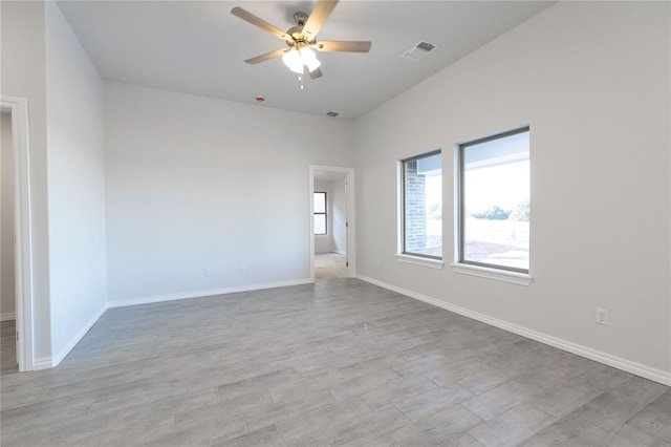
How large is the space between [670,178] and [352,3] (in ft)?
9.03

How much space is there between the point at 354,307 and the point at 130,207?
3.47 meters

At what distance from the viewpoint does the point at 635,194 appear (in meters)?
2.16

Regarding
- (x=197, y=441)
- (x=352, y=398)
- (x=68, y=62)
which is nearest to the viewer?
(x=197, y=441)

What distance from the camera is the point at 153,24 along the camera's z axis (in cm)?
278

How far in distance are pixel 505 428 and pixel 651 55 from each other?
276 cm

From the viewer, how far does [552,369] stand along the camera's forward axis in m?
2.23

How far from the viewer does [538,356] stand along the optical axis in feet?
8.04

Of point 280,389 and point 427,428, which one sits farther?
point 280,389

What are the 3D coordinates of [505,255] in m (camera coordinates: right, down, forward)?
(1.91, 0.36, 3.21)

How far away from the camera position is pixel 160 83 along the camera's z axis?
4000mm

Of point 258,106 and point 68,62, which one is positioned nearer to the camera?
point 68,62

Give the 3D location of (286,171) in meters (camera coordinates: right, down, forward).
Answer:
(-0.87, -0.93, 5.14)

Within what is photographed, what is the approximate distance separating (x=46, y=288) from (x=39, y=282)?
6 centimetres

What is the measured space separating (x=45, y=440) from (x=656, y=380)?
12.8 ft

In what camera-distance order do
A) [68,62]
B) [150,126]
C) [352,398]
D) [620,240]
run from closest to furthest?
[352,398] → [620,240] → [68,62] → [150,126]

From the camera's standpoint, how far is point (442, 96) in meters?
3.72

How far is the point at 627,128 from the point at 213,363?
12.4ft

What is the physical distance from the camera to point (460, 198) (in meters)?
3.69

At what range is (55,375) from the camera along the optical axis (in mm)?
2240

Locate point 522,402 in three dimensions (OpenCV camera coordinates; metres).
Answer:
(1.20, 1.15, 1.85)

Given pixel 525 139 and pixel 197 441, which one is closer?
pixel 197 441

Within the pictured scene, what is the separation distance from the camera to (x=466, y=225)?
3676mm
